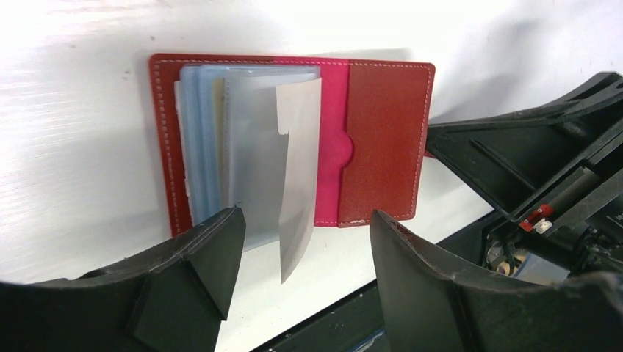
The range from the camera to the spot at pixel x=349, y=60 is 17.6 cm.
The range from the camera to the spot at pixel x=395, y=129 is 19.6 cm.
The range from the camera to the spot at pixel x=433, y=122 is 25.0 cm.
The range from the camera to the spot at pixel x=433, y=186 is 28.2 cm.
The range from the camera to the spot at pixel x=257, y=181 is 15.0 cm.
